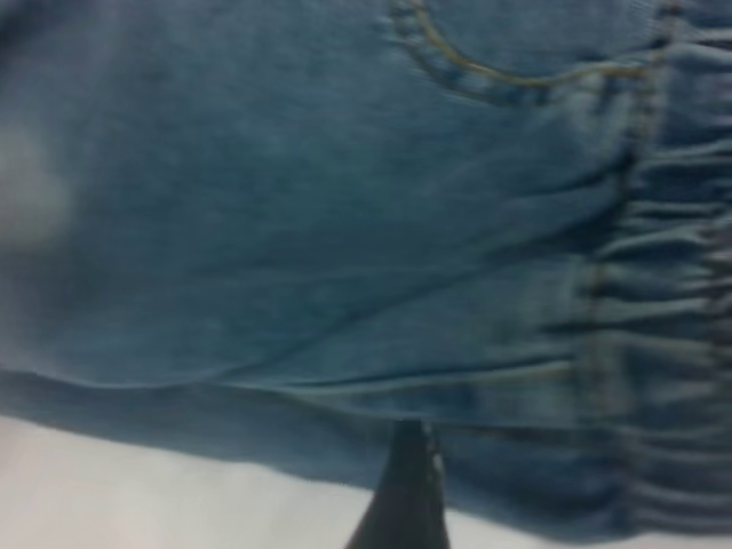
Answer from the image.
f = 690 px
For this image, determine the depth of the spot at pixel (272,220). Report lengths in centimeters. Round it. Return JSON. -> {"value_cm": 23}
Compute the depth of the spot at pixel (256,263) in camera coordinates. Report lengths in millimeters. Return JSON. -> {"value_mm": 233}
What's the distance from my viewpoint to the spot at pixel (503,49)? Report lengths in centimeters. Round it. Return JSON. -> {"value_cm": 21}
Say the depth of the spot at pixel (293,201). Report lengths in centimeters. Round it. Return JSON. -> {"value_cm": 23}
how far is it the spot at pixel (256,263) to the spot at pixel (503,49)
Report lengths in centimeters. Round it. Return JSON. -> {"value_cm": 10}
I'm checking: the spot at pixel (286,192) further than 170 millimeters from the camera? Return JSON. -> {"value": true}
